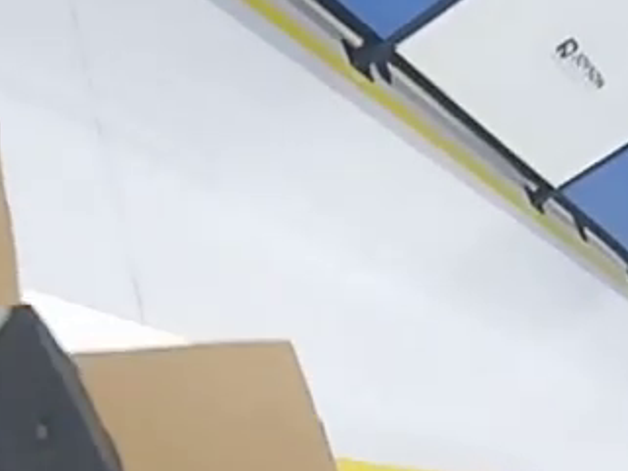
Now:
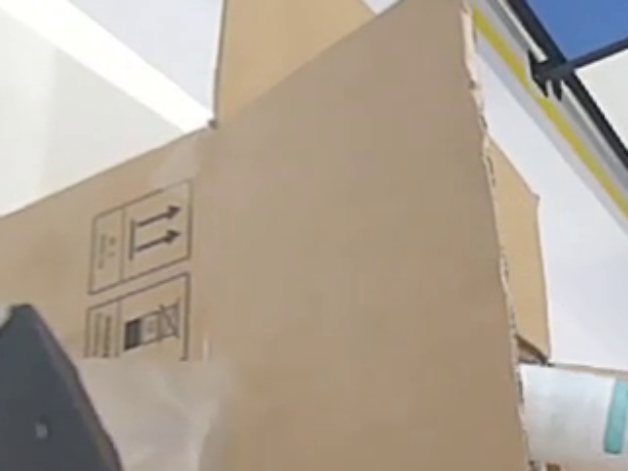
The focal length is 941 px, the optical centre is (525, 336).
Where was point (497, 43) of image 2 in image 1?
[302, 36]
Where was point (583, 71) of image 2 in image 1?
[404, 46]
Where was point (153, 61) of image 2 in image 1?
out of view
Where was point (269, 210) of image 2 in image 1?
out of view
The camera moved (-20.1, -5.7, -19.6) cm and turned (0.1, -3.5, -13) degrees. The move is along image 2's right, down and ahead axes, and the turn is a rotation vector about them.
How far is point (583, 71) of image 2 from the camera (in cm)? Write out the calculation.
Match in image 1: (404, 46)
Lens distortion: small
Corrected for the turn = (404, 46) rotated by (-0.1, 3.5, 13) degrees = (529, 36)
Shift in x = 529 − 583 = -54 px
Pixels from centre = 529 − 525 = 4 px
Depth = (focal length × move right − pixels from centre × move ahead) / shift = (941 × (-20.1) − 4 × (-19.6)) / (-54) = (-18914.1 − (-78.4)) / (-54) = -18835.7 / (-54) = 348.8 cm
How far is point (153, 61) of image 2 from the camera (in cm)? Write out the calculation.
Match in image 1: out of view, so can't triangulate
Depth ≈ 152.7 cm
